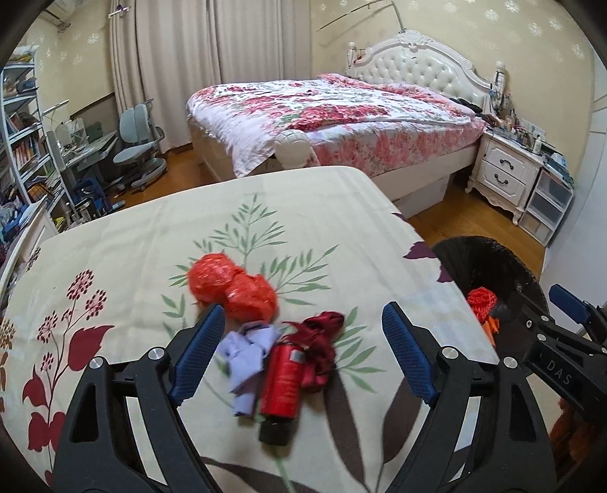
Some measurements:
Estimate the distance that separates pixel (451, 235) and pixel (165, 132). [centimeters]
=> 292.4 cm
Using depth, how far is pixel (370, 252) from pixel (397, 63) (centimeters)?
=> 259.2 cm
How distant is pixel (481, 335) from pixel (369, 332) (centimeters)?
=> 11.6 cm
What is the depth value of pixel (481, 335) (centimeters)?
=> 16.1 cm
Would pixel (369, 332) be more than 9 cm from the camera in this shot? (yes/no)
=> yes
